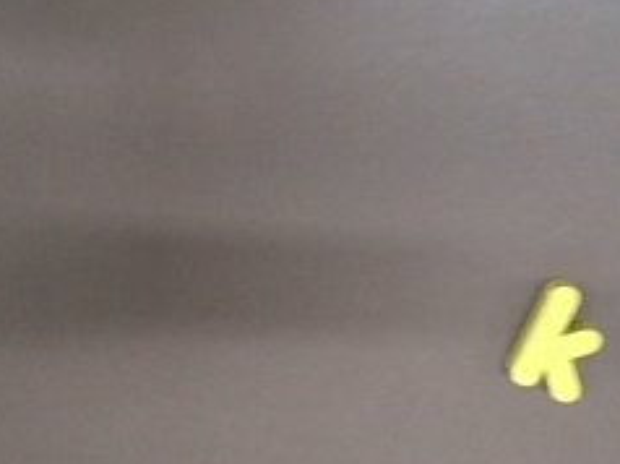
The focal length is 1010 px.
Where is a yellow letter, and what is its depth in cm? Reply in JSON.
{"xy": [553, 340], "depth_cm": 29.7}
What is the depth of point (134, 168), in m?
0.291
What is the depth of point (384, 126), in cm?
29.0
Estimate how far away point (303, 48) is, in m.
0.285
